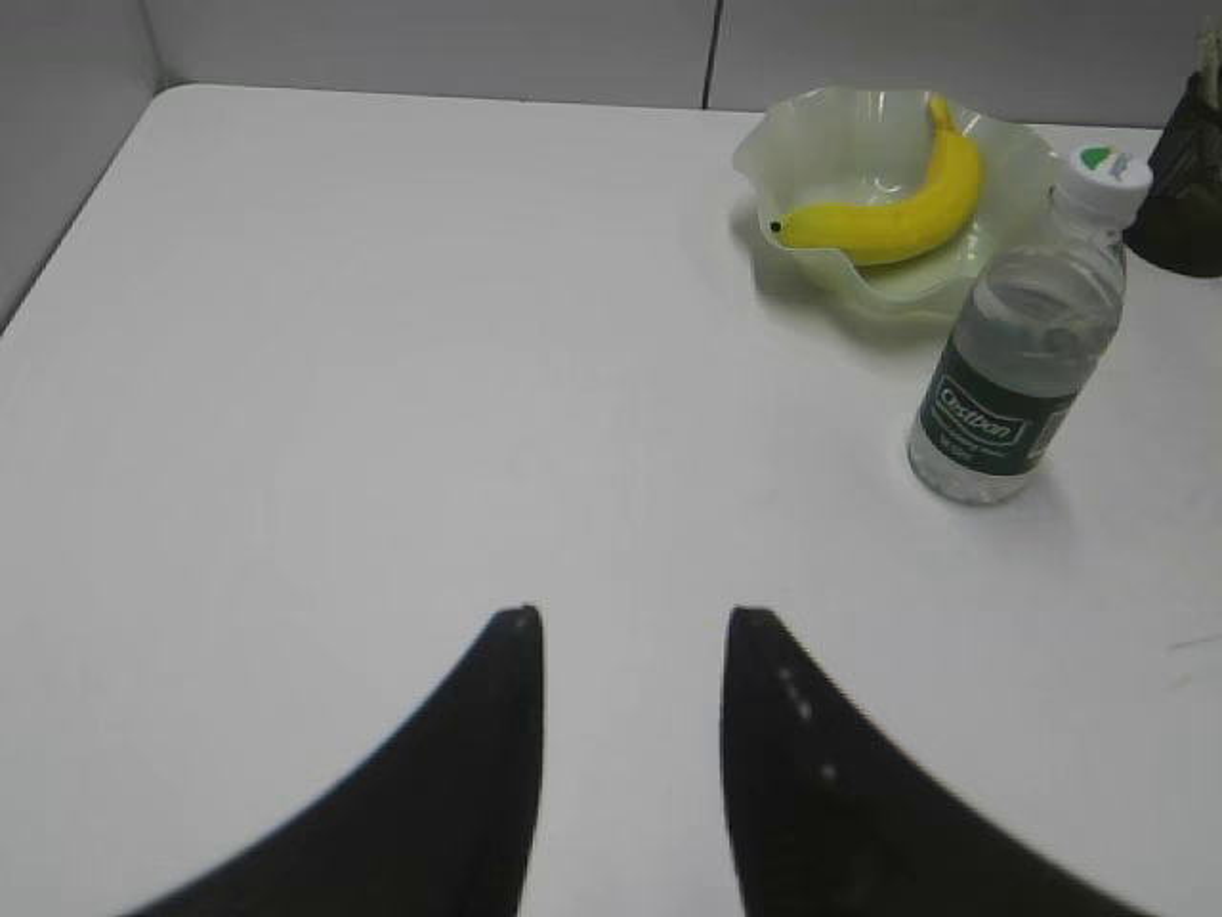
In reality, the bottle is 5.8 cm wide.
The length of the bottle is about 17.1 cm.
The distance between the camera and the banana comes out to 55.3 cm.
The segment joining the bottle at column 1037, row 323 and the banana at column 881, row 234 has a length of 18.4 cm.
